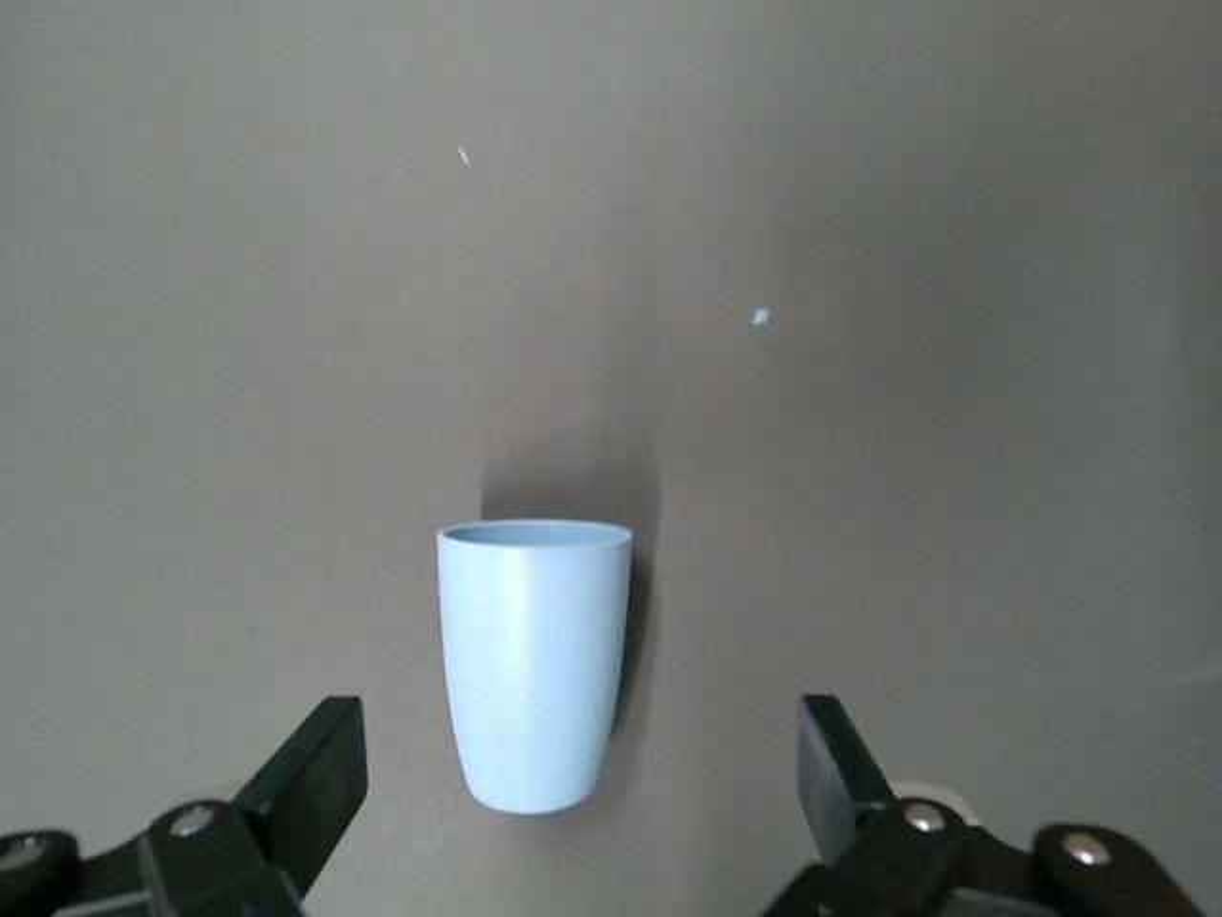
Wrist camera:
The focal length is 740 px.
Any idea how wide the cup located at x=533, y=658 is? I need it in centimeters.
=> I'd say 6.8 cm.
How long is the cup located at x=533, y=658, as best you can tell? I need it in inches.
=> Estimated 4.6 in.
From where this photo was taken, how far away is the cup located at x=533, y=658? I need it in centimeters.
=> Estimated at 26.8 cm.
